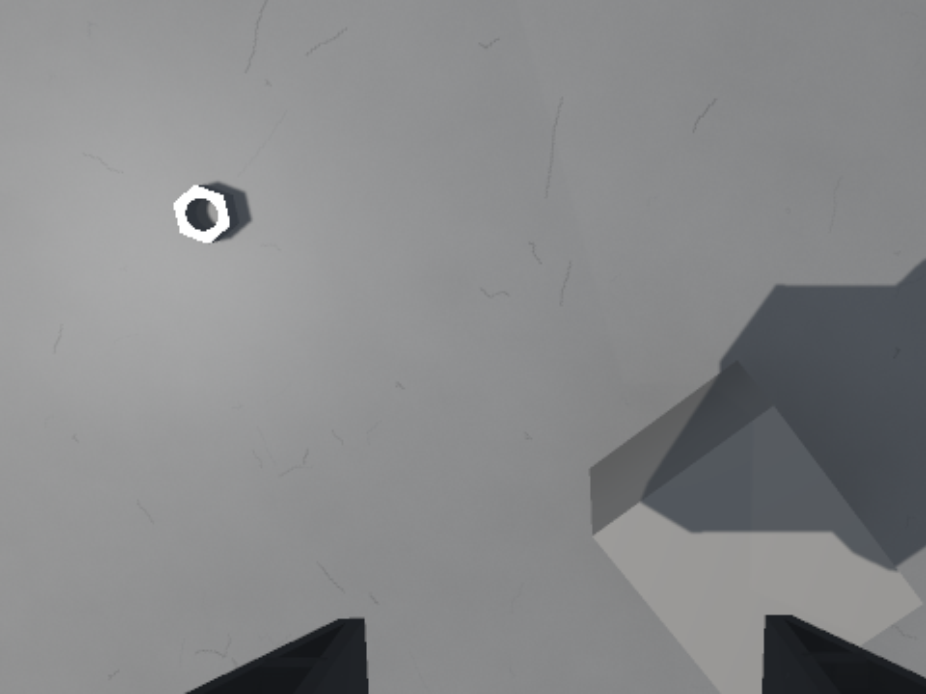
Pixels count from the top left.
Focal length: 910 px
In the gripper's camera frame: up or down to point at the nut located at x=191, y=220?
=> up
Is the gap between the fingertips and the block located at x=739, y=533 smaller than 4 centimeters?
=> no
I need the distance from the fingertips to the point at x=664, y=62. Give it in cm.
=> 15.6 centimeters
In the tool frame, what's the up-or-down component of the offset to the point at x=913, y=43 from the tool axis? Give it in cm.
=> up by 9.9 centimeters
Say the move that gets the fingers lined up with the point at x=911, y=232. Give it in cm.
=> right by 9.0 centimeters / up by 5.2 centimeters
how much to nudge the hand left or right for the nut located at x=191, y=220
Give it in cm.
=> left by 9.5 centimeters
Exercise: find the lateral displacement from the fingertips to the point at x=913, y=43. Give it in cm.
=> right by 8.7 centimeters
